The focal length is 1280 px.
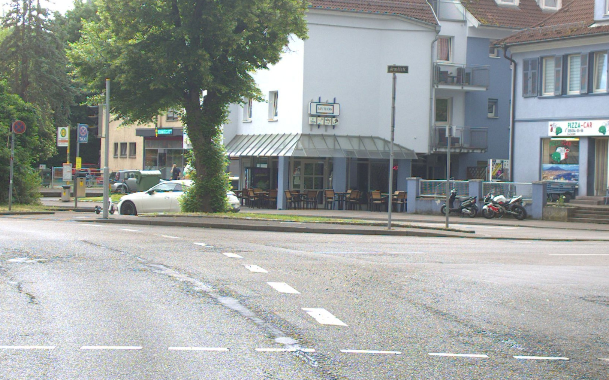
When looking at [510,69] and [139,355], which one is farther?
[510,69]

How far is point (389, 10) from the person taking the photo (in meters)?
57.5

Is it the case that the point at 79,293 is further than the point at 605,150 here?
No

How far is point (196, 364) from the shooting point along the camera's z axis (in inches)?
384

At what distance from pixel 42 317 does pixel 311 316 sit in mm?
2718

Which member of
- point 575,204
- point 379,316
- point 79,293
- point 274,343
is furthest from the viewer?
point 575,204

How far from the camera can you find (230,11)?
39.9m

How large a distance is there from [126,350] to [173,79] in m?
27.3

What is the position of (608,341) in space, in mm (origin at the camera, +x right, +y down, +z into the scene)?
(2861, 1412, 12129)

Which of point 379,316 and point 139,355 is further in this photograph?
point 379,316

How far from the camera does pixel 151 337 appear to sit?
36.6 ft

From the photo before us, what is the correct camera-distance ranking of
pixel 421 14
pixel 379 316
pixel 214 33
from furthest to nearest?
pixel 421 14 → pixel 214 33 → pixel 379 316

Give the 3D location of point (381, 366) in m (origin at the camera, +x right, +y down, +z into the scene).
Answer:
(0.59, 1.35, 9.85)

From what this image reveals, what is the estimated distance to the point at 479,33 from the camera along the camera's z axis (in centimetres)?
6050

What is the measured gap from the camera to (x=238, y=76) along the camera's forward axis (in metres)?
38.8

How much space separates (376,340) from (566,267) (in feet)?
40.8

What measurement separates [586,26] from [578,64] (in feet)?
4.96

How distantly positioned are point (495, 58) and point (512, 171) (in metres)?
9.16

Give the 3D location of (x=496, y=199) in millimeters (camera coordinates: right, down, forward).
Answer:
(7270, 346, 48684)

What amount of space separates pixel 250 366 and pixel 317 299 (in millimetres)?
5130

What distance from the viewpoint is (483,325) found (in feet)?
42.4

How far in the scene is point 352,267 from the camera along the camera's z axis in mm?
20347

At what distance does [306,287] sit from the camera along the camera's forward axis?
16.3m
